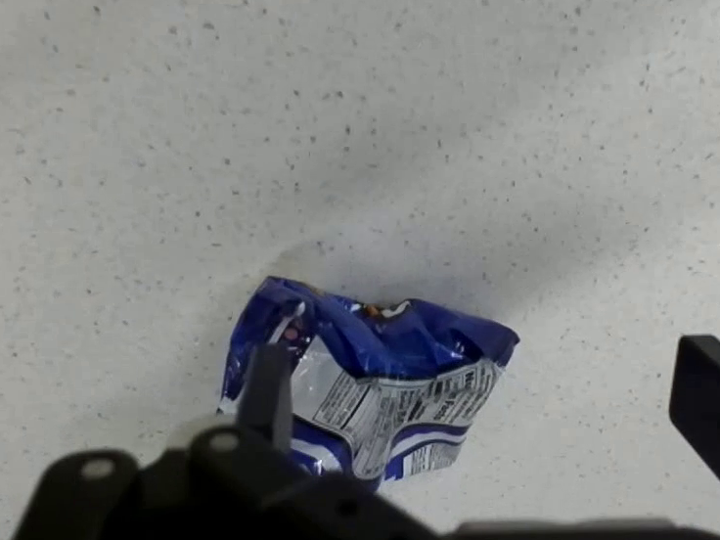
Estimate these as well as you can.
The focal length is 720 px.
the surface at <467, 339> camera depth ... 29 centimeters
the blue bag @ <390, 382> distance to camera ... 27 centimeters
farther item, the surface at <656, 241> vs the surface at <250, 500> ... The surface at <656, 241>
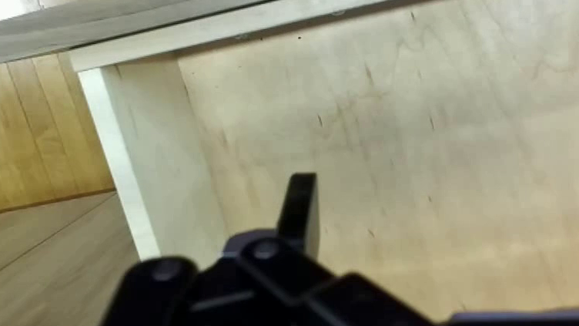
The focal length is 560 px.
the surface at <81, 141> camera depth ... 126 centimeters
the pulled-out wooden drawer @ <436, 111> distance to camera ... 36 centimeters
farther item, the surface at <249, 71> vs the surface at <56, 84> ... The surface at <56, 84>
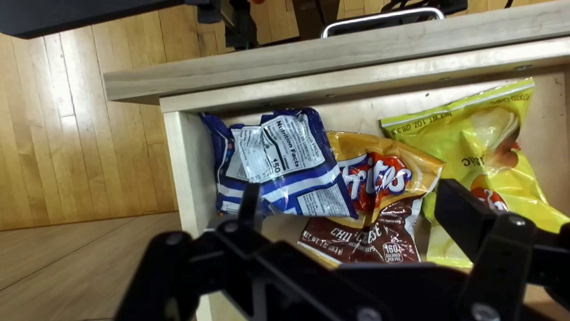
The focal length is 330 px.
the blue bag @ <285, 164> camera depth ... 29 centimeters
the surface at <535, 228> distance to camera ... 11 centimeters
farther item, the surface at <351, 280> vs the yellow bag @ <494, 164> ... The yellow bag @ <494, 164>
